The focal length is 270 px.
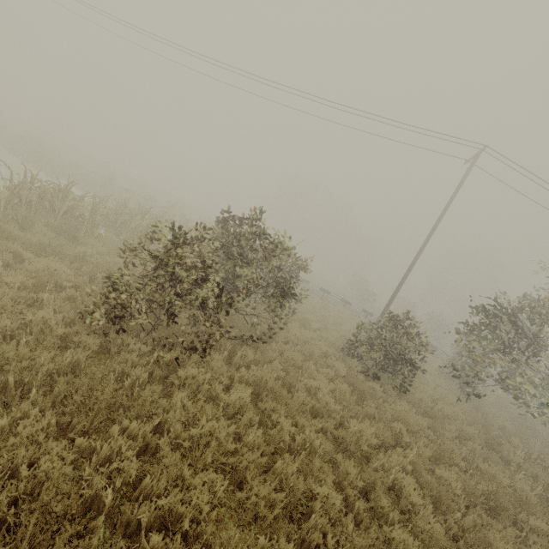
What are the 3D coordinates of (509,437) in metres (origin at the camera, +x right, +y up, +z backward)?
(9.38, -6.51, -10.93)

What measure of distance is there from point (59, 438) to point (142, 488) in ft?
3.92

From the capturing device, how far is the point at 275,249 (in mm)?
6973

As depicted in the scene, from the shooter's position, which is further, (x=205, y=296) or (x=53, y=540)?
(x=205, y=296)

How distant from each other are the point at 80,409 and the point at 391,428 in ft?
23.7

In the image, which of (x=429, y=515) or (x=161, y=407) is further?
(x=429, y=515)

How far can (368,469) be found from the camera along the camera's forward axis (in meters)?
5.21

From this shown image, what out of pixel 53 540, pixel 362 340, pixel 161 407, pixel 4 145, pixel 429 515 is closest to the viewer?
pixel 53 540

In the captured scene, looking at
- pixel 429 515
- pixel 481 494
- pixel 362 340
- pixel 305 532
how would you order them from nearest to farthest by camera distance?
pixel 305 532 < pixel 429 515 < pixel 481 494 < pixel 362 340

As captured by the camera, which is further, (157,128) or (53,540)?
(157,128)

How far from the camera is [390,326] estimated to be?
966cm

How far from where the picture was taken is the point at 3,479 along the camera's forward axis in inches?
99.6

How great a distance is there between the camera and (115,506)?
3.07 meters

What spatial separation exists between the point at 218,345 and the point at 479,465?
749cm

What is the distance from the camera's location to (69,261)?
309 inches

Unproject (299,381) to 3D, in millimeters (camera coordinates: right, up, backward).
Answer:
(701, -2959, -7605)

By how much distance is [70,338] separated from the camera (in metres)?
4.91

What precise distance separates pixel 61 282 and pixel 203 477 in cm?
563

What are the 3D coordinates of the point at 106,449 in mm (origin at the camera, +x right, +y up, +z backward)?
(-1999, -2080, -3271)

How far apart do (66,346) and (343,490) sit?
5.48 meters

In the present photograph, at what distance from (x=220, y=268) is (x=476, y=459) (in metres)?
8.67

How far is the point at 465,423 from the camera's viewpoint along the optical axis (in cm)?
1043
